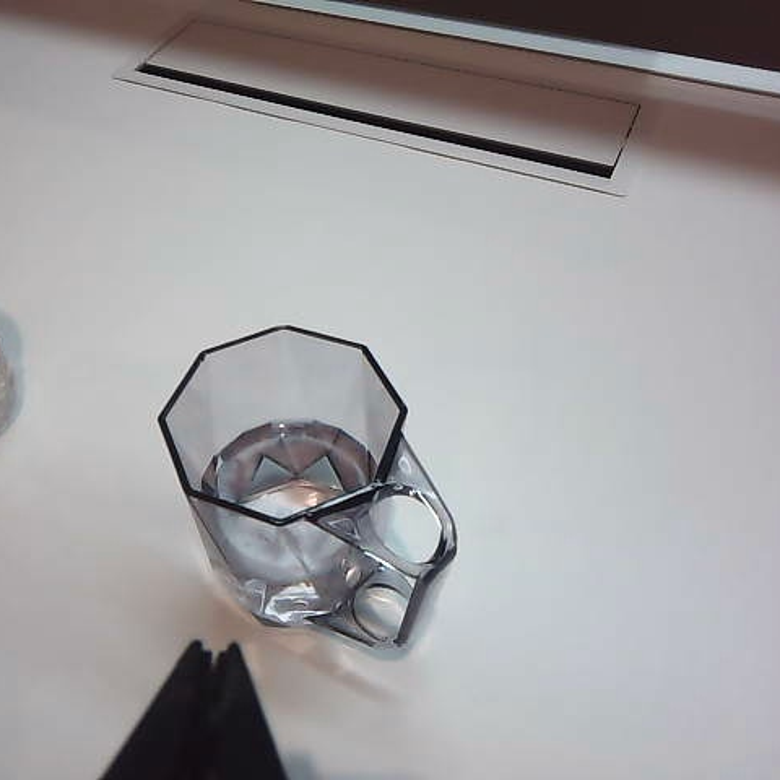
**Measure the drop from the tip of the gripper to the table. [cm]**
19.8

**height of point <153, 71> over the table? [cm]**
0.0

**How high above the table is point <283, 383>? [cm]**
7.9

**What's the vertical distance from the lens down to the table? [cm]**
29.5

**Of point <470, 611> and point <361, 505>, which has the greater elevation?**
point <361, 505>

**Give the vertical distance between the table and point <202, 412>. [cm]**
8.6

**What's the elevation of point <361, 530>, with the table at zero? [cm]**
9.2

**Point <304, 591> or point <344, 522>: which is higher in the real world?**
point <344, 522>

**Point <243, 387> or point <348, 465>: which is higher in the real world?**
point <243, 387>

